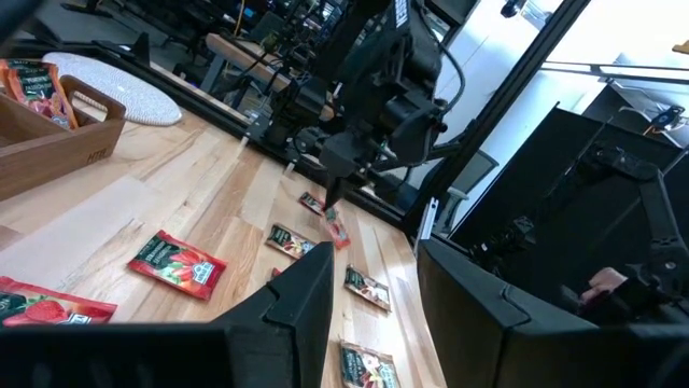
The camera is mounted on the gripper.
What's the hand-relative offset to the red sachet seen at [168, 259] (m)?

left 0.179 m; down 0.111 m; forward 0.190 m

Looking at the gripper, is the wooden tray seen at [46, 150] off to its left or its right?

left

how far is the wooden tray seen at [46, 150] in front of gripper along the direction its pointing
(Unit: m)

0.198 m

